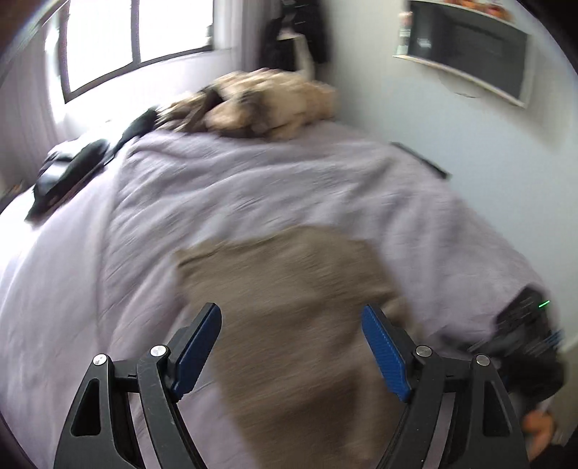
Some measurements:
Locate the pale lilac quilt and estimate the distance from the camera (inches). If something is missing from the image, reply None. [252, 188], 14 inches
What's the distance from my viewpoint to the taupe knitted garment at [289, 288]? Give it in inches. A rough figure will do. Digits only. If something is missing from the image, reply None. 10
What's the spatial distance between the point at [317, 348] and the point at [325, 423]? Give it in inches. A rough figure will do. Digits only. 3
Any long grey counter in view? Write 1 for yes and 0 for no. 0
